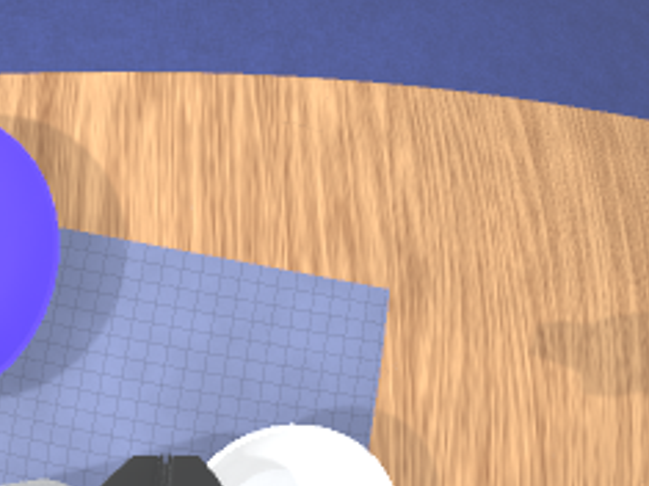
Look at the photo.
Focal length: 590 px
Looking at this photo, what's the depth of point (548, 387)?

38.8 centimeters

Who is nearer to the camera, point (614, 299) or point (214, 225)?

point (214, 225)

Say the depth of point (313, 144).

37.7 centimeters

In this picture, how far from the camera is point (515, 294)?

39.5 centimeters

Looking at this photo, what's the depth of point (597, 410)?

39.7 centimeters

